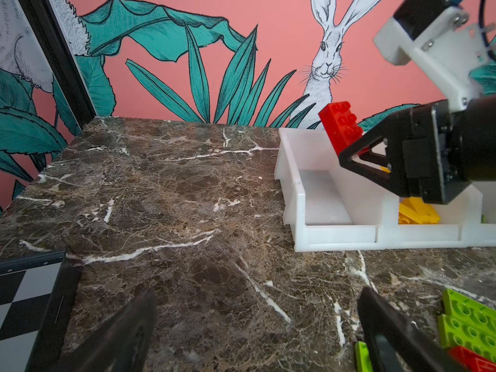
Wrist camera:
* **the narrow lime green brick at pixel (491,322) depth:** 231 millimetres
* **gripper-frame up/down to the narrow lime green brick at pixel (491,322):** down: 148 millimetres
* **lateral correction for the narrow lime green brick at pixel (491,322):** right: 263 millimetres
